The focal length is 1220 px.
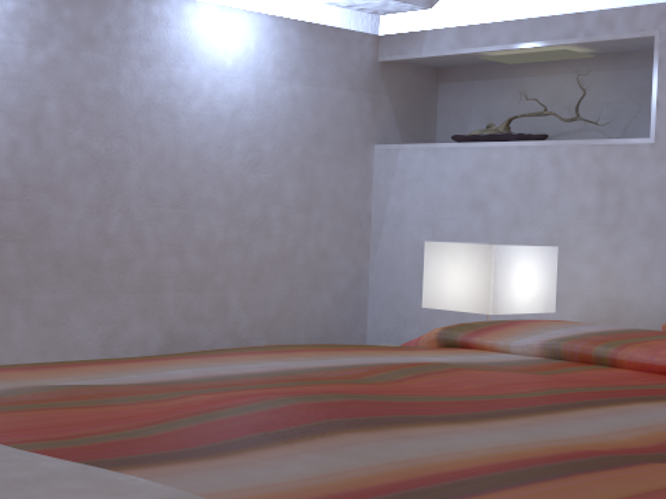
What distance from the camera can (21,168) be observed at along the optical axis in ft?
10.1

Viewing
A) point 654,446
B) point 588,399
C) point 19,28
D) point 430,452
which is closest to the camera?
point 430,452

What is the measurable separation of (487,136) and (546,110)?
19 cm

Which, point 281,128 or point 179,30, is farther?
point 281,128

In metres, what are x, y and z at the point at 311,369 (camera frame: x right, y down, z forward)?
(-0.03, 0.17, 1.70)

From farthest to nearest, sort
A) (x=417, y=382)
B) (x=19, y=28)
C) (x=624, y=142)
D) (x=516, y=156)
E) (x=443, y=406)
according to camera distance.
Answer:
(x=516, y=156) → (x=624, y=142) → (x=19, y=28) → (x=417, y=382) → (x=443, y=406)

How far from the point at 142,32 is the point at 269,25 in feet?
1.51

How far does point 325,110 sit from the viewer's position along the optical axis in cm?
381

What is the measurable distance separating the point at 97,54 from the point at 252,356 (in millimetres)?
1640

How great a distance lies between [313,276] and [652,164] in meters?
1.12

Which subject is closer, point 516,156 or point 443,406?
point 443,406

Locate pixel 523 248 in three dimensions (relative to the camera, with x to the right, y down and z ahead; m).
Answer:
(0.47, 0.00, 3.00)

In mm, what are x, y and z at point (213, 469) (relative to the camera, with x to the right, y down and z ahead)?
(-98, 181, 1001)

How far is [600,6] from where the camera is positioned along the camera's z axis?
3.35 metres

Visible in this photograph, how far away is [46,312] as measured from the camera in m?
3.15

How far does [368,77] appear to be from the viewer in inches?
155

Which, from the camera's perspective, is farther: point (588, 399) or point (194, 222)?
point (194, 222)

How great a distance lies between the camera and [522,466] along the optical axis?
41.4 inches

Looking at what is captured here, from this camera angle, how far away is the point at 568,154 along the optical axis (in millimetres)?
3423

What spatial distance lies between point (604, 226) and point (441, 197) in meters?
0.60

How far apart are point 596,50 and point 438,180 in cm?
61

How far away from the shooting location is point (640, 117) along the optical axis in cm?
360

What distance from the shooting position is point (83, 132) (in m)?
3.20
